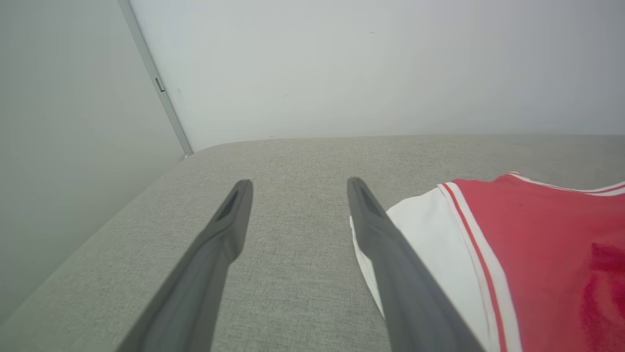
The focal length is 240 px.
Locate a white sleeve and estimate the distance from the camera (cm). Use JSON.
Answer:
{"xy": [429, 234], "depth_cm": 21.9}

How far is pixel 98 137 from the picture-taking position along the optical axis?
0.49m

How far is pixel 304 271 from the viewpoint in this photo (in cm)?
20.8

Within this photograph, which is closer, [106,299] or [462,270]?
[462,270]

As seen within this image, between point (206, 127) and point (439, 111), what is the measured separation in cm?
62.4

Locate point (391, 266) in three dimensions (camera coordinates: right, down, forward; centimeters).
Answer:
(2.2, 2.8, 6.7)

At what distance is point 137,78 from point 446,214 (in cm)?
70.5

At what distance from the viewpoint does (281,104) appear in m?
0.62

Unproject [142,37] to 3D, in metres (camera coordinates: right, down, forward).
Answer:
(-0.423, -0.321, 0.578)

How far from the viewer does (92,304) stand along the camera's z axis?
0.21 meters

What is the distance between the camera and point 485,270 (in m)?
0.18

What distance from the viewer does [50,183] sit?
15.77 inches

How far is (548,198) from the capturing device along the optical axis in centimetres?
22.7

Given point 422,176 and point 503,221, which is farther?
point 422,176

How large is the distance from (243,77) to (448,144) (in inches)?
19.15

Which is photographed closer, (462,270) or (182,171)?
(462,270)

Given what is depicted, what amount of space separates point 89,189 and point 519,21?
90.5 cm

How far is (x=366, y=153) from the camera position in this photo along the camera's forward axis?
368mm
